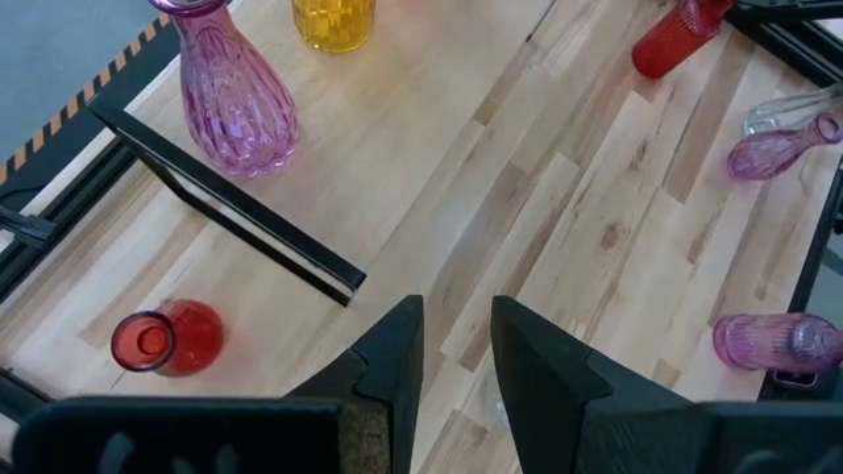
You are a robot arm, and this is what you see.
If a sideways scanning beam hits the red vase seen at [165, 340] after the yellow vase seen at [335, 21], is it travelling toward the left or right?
left
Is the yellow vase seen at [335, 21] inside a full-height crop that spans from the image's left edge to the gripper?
yes
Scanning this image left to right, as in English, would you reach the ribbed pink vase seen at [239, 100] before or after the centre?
before
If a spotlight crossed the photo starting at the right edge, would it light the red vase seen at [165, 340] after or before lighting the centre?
after
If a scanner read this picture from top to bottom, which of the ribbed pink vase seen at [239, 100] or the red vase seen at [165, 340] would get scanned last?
the red vase
